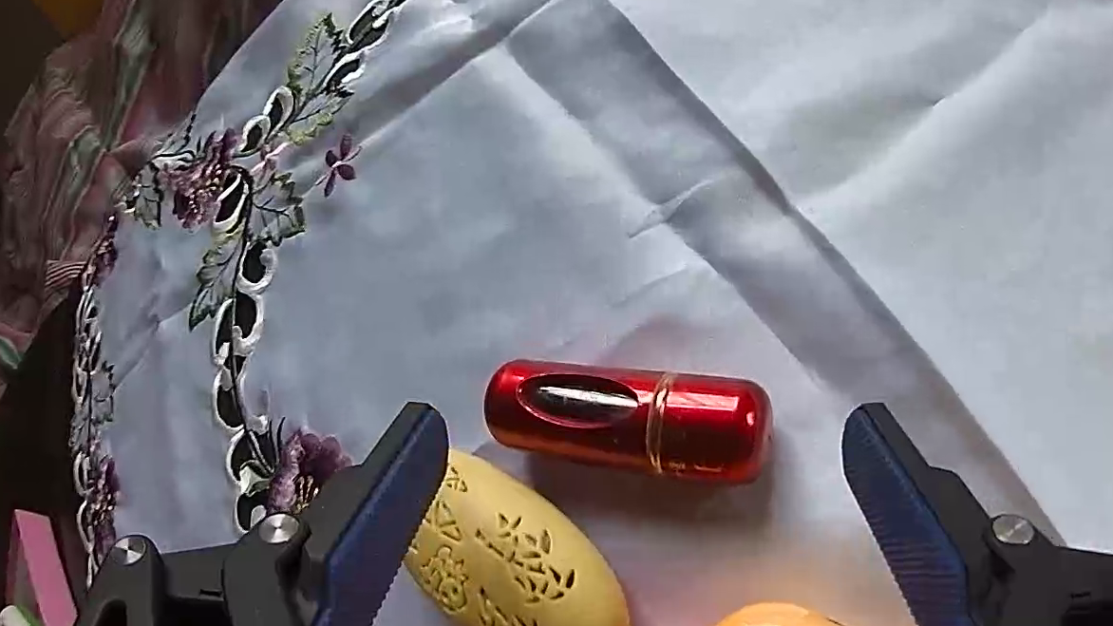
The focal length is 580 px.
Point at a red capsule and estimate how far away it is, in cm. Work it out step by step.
Position in the image: (628, 421)
Endpoints: (622, 468), (631, 369)
Size in pixels = √((631 - 622)² + (468 - 369)²) = 99 px
Actual size ≈ 2.4 cm
Distance from the camera = focal length × actual size / size in pixels = 580 × 2.4 / 99 = 14.1 cm
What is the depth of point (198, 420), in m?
0.199
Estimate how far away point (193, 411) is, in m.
0.202
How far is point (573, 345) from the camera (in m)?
0.168
